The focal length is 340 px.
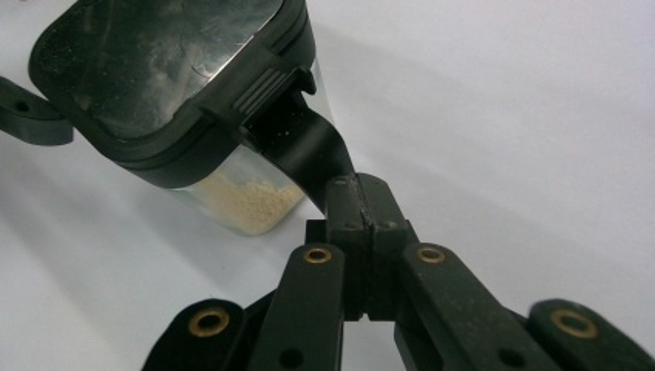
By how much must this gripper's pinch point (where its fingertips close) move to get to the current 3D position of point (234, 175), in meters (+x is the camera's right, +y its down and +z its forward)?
(-0.040, -0.010, 0.002)

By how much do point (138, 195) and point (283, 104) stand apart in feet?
0.449

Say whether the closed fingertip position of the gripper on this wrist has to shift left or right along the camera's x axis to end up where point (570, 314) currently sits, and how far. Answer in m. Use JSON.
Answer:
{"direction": "right", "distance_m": 0.031}

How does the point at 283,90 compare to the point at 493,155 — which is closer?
the point at 283,90

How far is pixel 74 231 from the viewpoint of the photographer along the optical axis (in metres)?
0.185

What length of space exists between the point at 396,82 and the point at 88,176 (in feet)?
0.614

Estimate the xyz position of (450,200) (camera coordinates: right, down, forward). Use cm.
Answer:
(5.5, 0.7, 15.1)

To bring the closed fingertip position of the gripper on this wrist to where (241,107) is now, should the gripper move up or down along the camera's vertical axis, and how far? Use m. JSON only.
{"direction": "up", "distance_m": 0.026}

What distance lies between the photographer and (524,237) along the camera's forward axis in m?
0.138

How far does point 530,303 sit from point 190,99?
5.49 inches

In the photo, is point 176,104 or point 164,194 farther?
point 164,194

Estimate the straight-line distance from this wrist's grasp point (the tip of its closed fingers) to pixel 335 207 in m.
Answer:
0.030

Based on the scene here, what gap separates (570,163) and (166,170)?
0.161 metres

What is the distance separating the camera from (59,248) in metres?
0.183

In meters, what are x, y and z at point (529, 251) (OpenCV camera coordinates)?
(0.082, 0.027, 0.136)

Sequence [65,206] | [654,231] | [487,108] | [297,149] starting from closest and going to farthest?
[297,149], [654,231], [487,108], [65,206]

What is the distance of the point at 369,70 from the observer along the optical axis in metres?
0.189

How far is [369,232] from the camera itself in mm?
76

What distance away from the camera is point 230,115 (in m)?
0.086

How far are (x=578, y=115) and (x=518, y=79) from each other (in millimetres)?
32

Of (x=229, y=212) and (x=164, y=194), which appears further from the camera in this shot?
(x=164, y=194)

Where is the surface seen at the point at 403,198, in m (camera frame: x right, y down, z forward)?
(0.036, 0.006, 0.156)

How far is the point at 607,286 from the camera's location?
12.5 cm

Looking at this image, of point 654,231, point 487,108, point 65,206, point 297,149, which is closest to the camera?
point 297,149

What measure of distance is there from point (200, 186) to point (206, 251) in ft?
0.220

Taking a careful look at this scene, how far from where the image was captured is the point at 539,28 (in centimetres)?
17.8

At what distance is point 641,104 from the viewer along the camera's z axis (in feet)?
0.493
